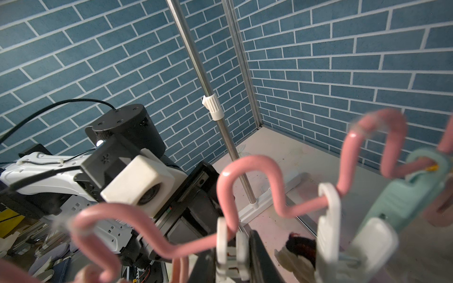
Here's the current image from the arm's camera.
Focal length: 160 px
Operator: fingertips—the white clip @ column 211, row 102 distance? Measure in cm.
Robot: 27.9
